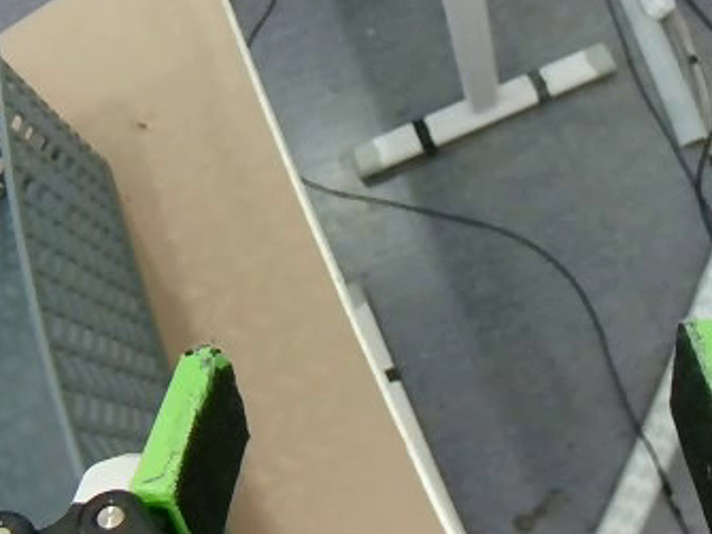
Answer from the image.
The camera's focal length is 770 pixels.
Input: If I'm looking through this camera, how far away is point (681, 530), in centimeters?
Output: about 109.4 cm
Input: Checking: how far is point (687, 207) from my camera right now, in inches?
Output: about 48.6 in
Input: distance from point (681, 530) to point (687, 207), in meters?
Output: about 0.546 m
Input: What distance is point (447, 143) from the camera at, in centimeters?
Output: about 137.4 cm
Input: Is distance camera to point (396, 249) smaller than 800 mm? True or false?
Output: false
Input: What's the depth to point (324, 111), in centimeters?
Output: about 145.3 cm
